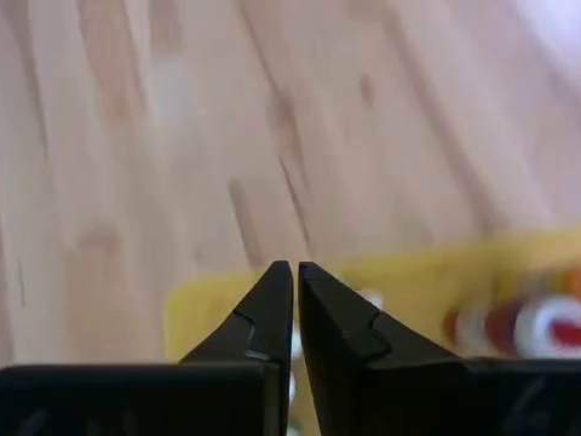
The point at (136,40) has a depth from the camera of 32.2 cm.
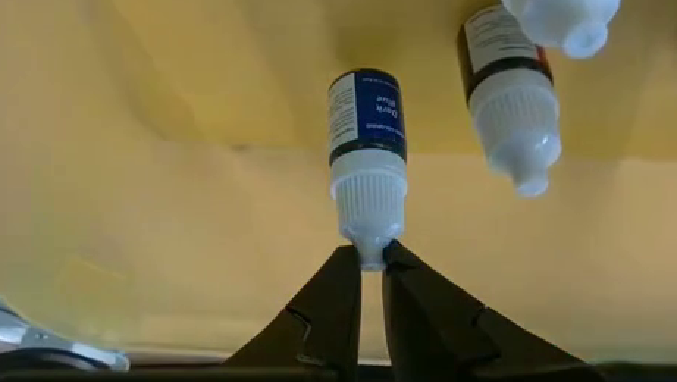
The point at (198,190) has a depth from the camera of 17.8 cm.
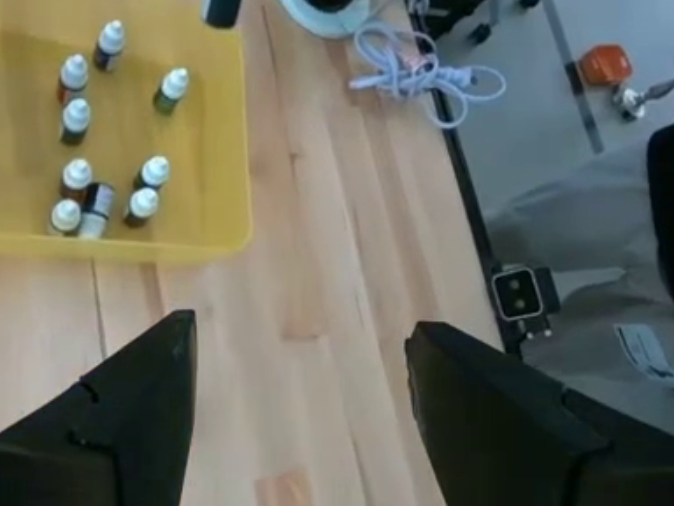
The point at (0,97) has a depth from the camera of 36.7 cm.
